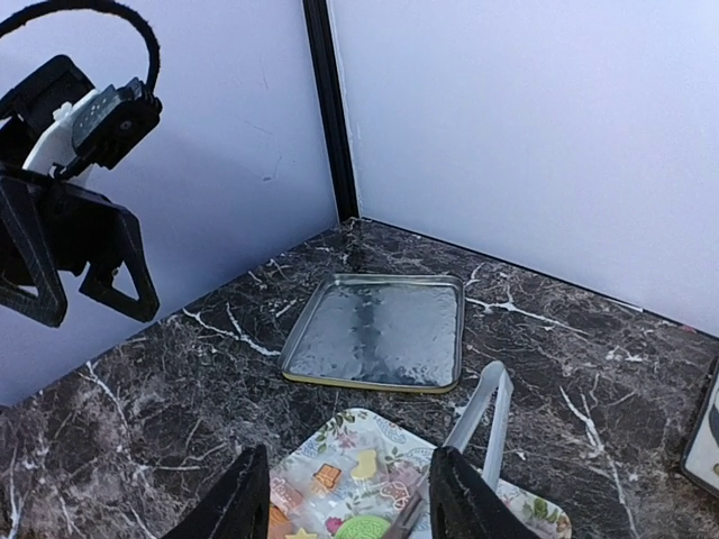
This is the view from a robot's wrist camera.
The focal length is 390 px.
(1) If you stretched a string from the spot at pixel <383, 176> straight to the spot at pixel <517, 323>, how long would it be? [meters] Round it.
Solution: That's roughly 0.36 m.
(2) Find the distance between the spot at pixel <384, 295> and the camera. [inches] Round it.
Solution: Around 19 in.
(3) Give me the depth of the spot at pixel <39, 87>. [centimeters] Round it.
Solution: About 18 cm.
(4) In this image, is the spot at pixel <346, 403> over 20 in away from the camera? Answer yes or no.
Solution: No.
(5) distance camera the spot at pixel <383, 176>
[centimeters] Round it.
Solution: It's roughly 65 cm from the lens.
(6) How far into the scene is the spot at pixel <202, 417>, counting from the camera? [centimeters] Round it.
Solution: 34 cm, roughly.
